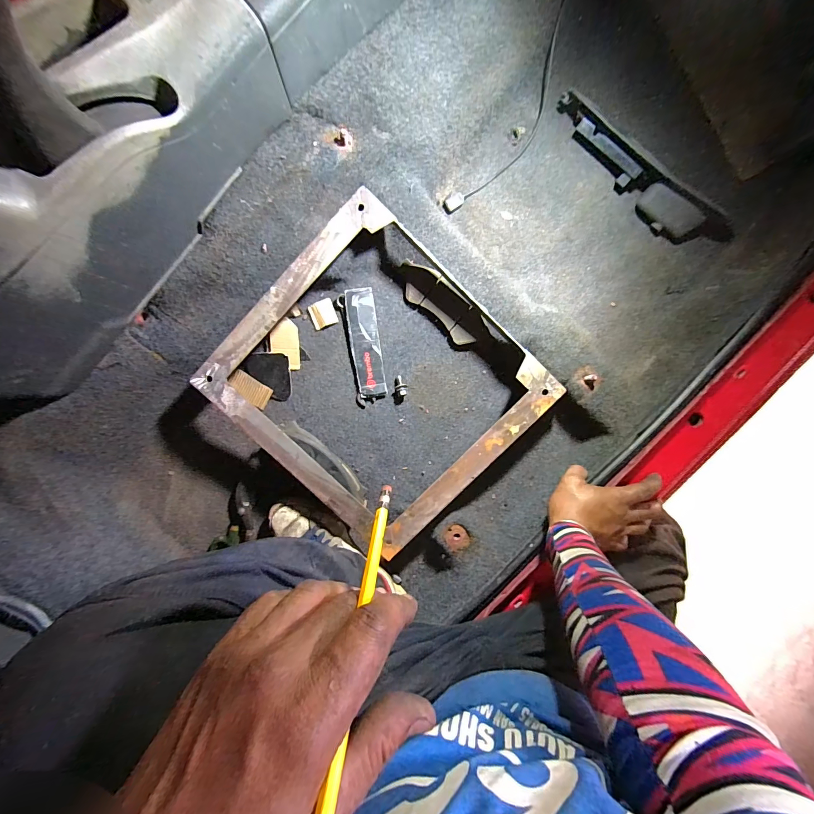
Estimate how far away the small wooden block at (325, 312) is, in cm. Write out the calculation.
Endpoints: (317, 301), (327, 327)
Actual size: about 4.4 cm
Apparent size = sqrt((327 - 317)^2 + (327 - 301)^2) = 28 px
Focal length: about 360 px
Distance from the camera = focal length * actual size / apparent size = 360 * 4.4 / 28 = 56.6 cm
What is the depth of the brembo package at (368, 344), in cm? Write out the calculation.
Endpoints: (357, 288), (374, 401)
Actual size: about 18.0 cm
Apparent size = sqrt((374 - 357)^2 + (401 - 288)^2) = 114 px
Distance from the camera = focal length * actual size / apparent size = 360 * 18.0 / 114 = 56.8 cm
